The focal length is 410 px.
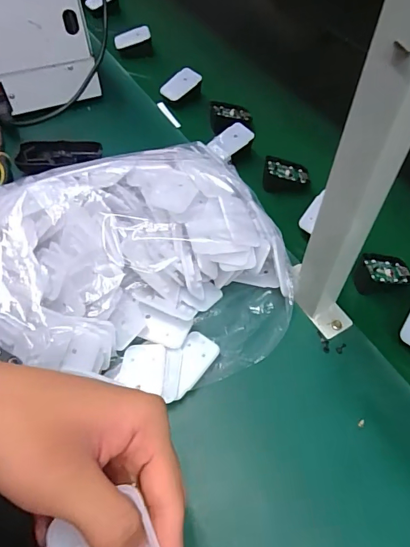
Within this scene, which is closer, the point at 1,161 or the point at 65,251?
the point at 65,251

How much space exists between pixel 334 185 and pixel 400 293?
0.221 metres

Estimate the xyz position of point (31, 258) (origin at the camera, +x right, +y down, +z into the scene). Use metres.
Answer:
(-0.174, -0.016, 0.442)

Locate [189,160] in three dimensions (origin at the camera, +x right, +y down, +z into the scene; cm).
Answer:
(-1.8, -14.1, 51.0)

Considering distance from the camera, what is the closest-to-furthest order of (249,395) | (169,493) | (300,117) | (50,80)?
(169,493)
(249,395)
(50,80)
(300,117)

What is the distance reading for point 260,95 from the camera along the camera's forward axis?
3.213 ft

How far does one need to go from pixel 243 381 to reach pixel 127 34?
28.23 inches

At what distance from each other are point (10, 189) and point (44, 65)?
0.254 m

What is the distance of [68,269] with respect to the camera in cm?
43.5

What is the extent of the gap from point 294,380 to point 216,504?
13.6 cm

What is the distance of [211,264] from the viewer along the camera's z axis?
1.506 ft

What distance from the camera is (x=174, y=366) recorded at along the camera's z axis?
0.427m

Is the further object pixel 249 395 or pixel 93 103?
pixel 93 103

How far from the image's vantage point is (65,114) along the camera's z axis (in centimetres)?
68.0

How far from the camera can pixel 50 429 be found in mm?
195

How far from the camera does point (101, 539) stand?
17.6 centimetres

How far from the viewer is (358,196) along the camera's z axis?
1.019ft

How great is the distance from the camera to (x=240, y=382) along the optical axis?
0.428 metres

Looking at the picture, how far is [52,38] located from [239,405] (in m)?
0.568

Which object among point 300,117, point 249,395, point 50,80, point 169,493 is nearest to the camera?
point 169,493

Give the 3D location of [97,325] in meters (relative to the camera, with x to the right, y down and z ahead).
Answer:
(-0.103, 0.050, 0.420)

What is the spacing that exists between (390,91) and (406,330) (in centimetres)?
28.5
